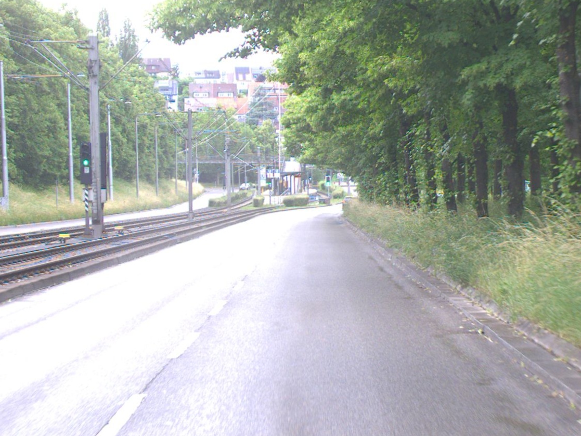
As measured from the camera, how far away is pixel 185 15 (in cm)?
3032

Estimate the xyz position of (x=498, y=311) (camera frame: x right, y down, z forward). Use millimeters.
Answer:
(2551, 1142, 21793)

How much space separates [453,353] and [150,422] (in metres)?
5.82

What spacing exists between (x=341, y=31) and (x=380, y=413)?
2369 centimetres

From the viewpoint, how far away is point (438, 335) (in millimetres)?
19199

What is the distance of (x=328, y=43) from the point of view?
117 ft

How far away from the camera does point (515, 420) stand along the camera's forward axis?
12.3 m

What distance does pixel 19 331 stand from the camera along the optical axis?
19.6 metres

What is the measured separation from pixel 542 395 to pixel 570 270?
5.15m

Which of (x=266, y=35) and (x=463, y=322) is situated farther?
(x=266, y=35)

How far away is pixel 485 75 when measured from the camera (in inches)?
1140

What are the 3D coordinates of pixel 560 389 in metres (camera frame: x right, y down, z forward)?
(2.10, 1.33, 13.82)

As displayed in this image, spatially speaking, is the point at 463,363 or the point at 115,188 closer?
the point at 463,363

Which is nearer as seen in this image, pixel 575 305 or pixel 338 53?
pixel 575 305

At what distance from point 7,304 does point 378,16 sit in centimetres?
1341

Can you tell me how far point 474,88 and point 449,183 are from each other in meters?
22.3

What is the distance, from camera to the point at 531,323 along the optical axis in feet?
62.1

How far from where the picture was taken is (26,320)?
2168 centimetres

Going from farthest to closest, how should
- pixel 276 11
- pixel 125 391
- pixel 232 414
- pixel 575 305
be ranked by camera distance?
pixel 276 11, pixel 575 305, pixel 125 391, pixel 232 414

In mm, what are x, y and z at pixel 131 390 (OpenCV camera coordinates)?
(-1213, 1312, 13650)

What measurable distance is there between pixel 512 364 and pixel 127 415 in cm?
484

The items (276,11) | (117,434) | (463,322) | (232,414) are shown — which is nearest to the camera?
(117,434)

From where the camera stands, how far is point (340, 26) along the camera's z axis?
3562 cm
